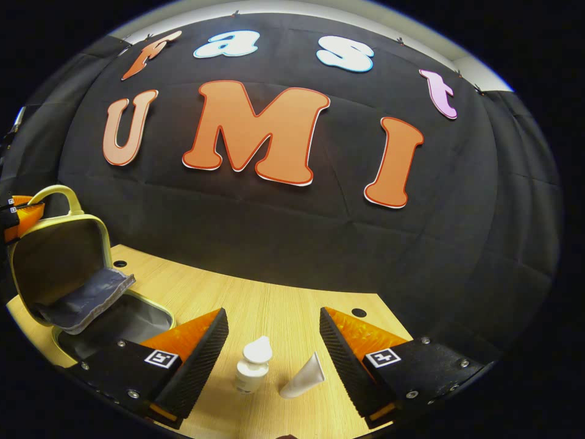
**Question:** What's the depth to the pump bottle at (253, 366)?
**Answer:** 16.6 cm

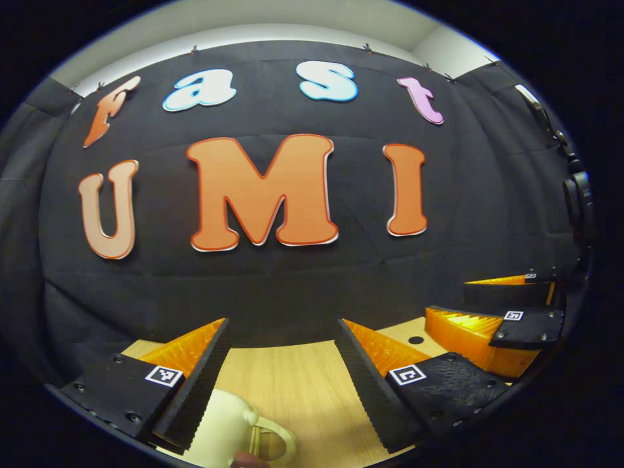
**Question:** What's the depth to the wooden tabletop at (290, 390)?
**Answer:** 44.3 cm

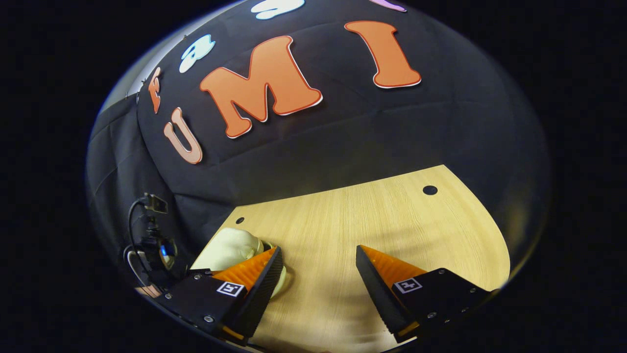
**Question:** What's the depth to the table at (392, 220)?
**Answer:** 40.0 cm

